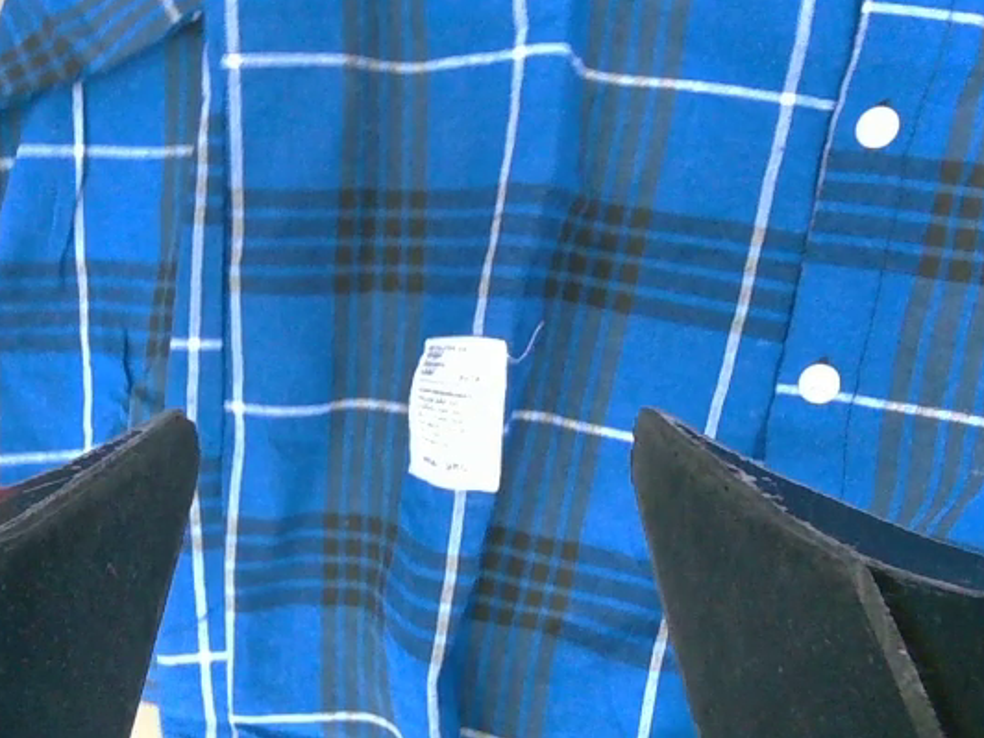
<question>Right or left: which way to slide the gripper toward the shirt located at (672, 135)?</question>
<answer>Right, I think.</answer>
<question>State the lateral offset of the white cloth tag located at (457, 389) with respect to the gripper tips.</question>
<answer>I'd say 1.3 cm to the right.</answer>
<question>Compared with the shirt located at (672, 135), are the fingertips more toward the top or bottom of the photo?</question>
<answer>The fingertips are closer to the bottom edge than the shirt located at (672, 135).</answer>
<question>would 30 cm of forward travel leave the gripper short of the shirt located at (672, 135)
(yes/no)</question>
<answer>no</answer>
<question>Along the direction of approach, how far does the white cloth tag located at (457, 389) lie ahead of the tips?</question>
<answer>5.9 cm in the pointing direction.</answer>
